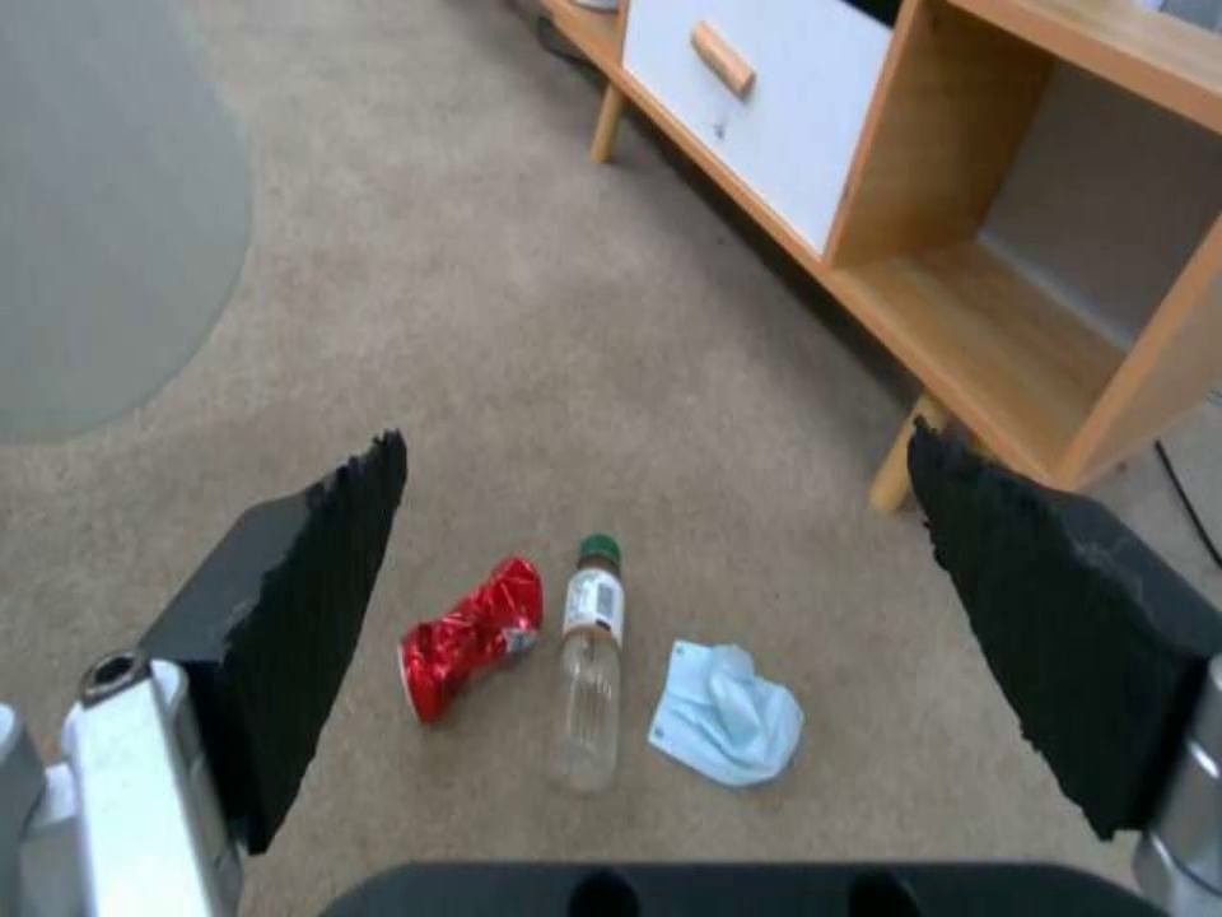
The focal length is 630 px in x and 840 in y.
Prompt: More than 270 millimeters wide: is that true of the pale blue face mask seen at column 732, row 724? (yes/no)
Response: no

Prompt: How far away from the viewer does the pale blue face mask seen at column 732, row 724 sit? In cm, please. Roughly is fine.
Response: 51

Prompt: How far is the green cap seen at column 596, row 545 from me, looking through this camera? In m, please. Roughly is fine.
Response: 0.57

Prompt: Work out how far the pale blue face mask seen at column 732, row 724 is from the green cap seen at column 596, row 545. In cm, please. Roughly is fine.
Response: 16

